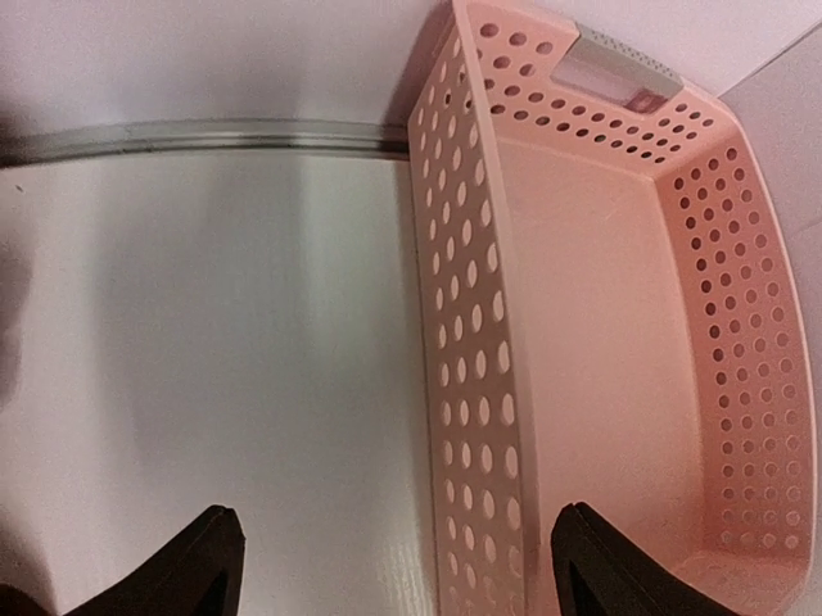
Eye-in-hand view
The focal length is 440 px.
forward reach from the jaw tips to the pink basket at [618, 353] (cm):
13
the pink basket left-right relation to gripper:
right
